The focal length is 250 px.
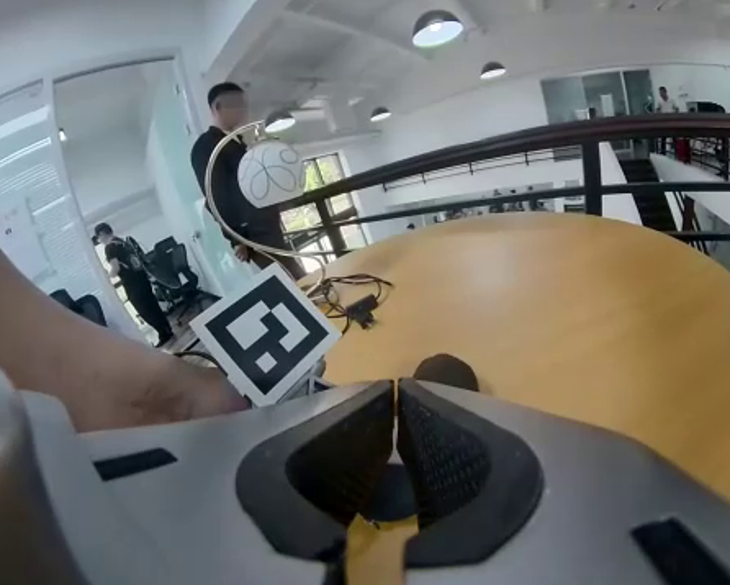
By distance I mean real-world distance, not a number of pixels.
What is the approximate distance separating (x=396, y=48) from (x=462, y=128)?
223.7cm

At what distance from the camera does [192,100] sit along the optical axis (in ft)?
4.29

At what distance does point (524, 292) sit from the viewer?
1.153 feet

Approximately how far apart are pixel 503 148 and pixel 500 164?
506.7 centimetres

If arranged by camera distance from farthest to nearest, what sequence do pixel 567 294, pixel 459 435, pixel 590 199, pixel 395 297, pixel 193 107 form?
1. pixel 193 107
2. pixel 590 199
3. pixel 395 297
4. pixel 567 294
5. pixel 459 435

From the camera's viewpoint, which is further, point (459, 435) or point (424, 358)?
point (424, 358)

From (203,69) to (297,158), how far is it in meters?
1.93

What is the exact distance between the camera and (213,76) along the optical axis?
1339 millimetres

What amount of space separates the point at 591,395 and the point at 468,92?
6077 millimetres

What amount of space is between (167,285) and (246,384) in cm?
399.1

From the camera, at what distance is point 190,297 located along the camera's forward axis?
353.0 centimetres

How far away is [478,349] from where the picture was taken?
297 mm

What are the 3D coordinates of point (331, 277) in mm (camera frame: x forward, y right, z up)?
(649, -88, 38)

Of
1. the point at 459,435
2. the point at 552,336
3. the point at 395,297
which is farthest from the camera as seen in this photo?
the point at 395,297

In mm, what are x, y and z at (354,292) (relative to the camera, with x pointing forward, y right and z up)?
(548, -24, 0)

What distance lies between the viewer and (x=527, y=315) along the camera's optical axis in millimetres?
309

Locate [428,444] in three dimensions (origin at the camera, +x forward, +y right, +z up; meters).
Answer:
(0.086, 0.022, -0.058)

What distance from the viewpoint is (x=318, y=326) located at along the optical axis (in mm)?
154

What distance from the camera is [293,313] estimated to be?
0.15 meters

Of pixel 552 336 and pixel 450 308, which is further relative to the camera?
pixel 450 308

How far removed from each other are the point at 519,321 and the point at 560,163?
5754 millimetres

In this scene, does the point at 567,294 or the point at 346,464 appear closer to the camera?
the point at 346,464

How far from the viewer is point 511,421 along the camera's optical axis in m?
0.07
